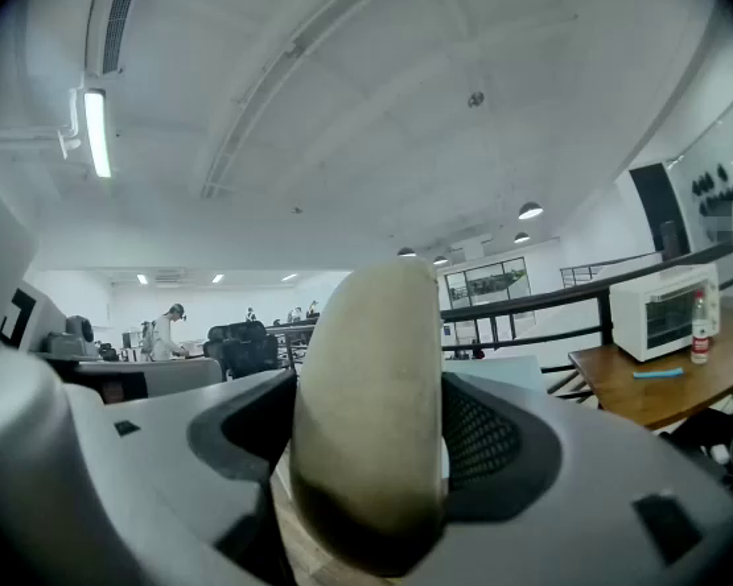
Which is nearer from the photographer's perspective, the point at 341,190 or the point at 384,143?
the point at 384,143

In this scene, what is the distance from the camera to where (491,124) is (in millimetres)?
2007

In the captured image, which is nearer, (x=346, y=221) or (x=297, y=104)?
(x=297, y=104)

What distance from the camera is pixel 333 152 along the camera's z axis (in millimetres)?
2540

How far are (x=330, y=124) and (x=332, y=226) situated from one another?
2.442m

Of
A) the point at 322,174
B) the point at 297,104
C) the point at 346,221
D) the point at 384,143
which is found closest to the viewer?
the point at 297,104

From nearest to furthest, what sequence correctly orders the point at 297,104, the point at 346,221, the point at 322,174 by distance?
1. the point at 297,104
2. the point at 322,174
3. the point at 346,221

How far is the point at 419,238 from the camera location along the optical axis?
548.3cm

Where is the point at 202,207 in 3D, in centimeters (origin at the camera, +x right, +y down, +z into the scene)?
(-287.1, -143.6, 274.0)

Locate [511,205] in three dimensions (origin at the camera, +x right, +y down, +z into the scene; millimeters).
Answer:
(3558, -2108, 3948)

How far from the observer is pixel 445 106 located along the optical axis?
1.816 meters

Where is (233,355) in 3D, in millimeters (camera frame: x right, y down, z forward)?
(-1153, 556, 1527)

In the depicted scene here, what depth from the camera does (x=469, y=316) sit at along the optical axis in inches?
40.57

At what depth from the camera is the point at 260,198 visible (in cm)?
328.6

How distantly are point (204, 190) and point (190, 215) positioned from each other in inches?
21.24

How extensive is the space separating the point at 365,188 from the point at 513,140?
2716 millimetres

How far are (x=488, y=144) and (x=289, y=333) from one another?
396.5 centimetres

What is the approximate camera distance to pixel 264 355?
1.594 meters

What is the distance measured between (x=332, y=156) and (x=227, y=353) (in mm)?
2894

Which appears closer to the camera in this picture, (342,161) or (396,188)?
(342,161)

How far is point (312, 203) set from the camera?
3.785 m

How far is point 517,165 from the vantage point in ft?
8.940

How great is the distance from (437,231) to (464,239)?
0.861 m
